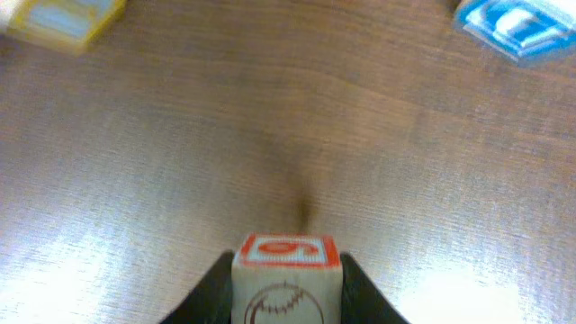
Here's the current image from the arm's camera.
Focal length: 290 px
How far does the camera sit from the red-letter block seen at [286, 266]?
Approximately 7 centimetres
